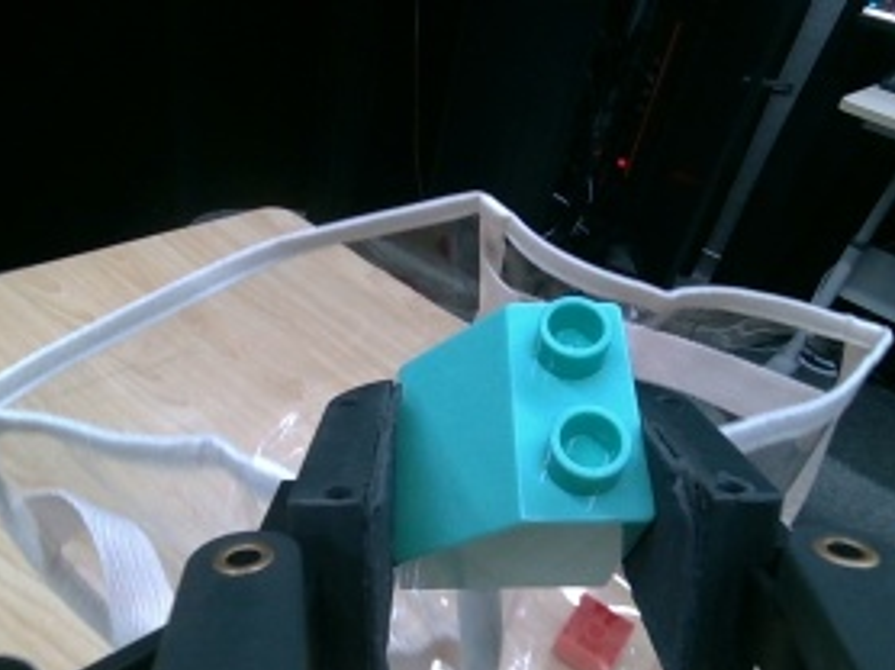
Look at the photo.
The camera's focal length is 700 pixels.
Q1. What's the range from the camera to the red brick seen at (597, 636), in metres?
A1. Around 0.36 metres

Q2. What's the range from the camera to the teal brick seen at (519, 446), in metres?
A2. Around 0.08 metres

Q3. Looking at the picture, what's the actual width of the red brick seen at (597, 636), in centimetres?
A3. Around 3 centimetres

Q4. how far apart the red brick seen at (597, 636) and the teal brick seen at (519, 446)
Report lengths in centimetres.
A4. Around 32 centimetres

